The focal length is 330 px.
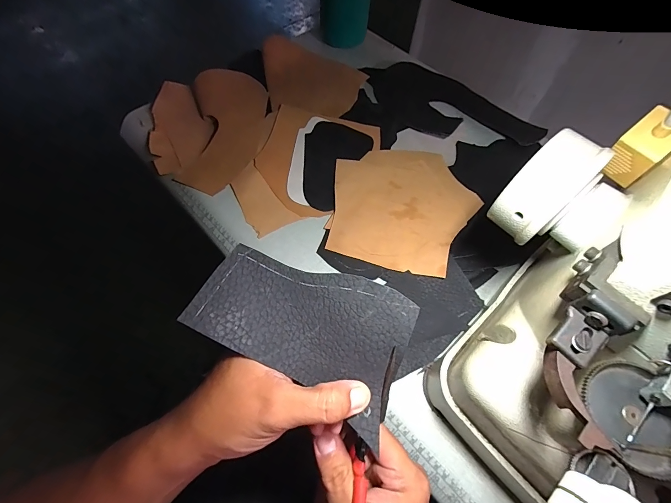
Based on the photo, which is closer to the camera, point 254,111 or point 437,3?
point 254,111

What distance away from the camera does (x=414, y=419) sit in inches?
13.17

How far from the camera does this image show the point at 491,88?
108.7 cm

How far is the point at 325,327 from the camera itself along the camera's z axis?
234mm

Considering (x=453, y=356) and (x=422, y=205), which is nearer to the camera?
(x=453, y=356)

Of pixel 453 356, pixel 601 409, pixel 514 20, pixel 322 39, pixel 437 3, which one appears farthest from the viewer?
pixel 437 3

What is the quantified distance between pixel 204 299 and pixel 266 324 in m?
0.045

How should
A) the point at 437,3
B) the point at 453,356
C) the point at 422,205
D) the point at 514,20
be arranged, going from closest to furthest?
1. the point at 453,356
2. the point at 422,205
3. the point at 514,20
4. the point at 437,3

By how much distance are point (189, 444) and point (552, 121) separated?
1.233 metres

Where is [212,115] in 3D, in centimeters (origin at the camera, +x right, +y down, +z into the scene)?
(-19.0, -21.1, 51.0)

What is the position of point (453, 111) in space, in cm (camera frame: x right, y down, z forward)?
(20.7, -24.7, 58.1)

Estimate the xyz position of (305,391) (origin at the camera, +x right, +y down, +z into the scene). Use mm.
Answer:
(-19, 88, 207)

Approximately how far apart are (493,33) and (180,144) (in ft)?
3.372

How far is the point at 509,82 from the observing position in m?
1.043

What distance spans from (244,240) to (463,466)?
1.129ft

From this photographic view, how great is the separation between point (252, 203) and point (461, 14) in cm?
105.7

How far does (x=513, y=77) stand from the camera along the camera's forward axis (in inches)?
40.50

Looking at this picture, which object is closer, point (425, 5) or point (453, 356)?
point (453, 356)

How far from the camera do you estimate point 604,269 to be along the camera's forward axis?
18.5 centimetres

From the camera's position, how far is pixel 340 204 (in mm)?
437

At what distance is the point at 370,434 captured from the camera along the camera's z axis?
0.223 meters

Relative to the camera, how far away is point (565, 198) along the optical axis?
214 millimetres

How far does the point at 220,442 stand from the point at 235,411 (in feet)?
0.072
